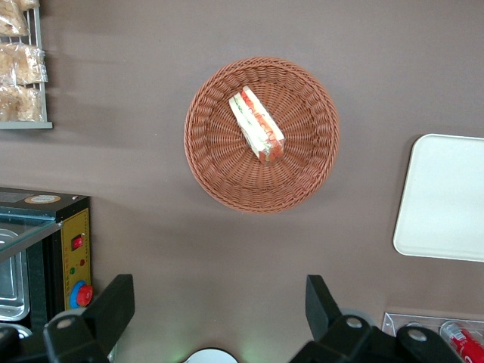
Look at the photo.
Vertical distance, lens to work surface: 61.4 centimetres.
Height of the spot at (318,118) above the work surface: 2.8 centimetres.
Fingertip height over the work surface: 46.7 centimetres.
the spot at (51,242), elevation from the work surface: 12.7 centimetres.
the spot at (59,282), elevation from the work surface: 11.6 centimetres.
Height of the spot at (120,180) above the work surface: 0.0 centimetres.
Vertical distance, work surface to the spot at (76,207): 5.5 centimetres.
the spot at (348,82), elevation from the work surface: 0.0 centimetres.
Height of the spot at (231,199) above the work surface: 4.7 centimetres.
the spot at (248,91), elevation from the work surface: 3.9 centimetres.
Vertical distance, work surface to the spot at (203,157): 2.8 centimetres.
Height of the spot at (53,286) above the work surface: 12.3 centimetres.
